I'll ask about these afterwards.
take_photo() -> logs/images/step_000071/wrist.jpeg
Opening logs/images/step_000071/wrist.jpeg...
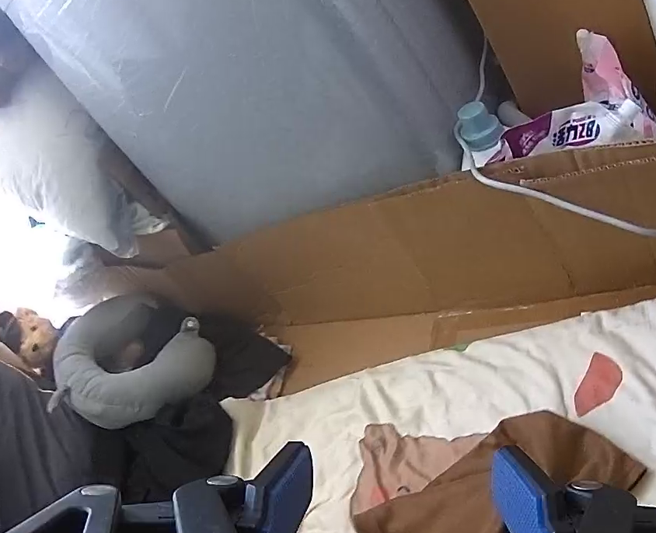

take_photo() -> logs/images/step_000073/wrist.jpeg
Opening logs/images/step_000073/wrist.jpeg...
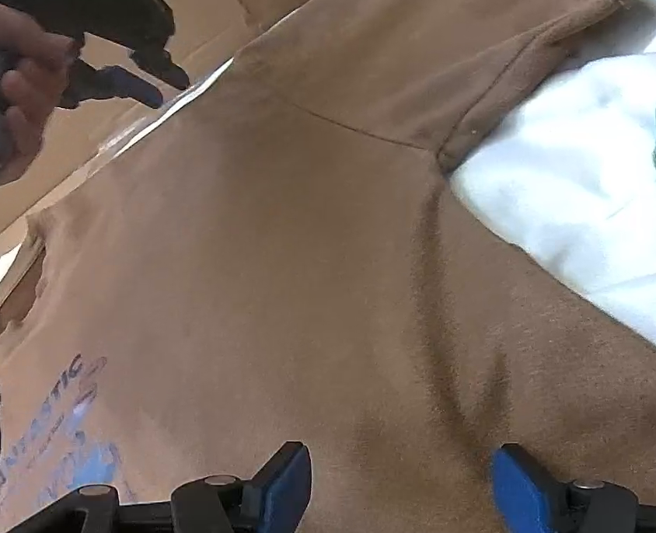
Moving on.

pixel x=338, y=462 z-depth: 17.4 cm.
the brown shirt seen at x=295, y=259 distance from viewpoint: 23.9 cm.
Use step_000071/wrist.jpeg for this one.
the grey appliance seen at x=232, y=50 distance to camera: 66.8 cm.
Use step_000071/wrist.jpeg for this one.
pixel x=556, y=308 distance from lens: 72.2 cm.
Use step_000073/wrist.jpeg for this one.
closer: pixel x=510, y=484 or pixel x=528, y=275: Pixel x=510, y=484.
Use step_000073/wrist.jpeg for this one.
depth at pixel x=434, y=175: 21.9 cm.
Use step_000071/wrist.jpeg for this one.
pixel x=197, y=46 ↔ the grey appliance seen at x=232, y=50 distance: 4.8 cm.
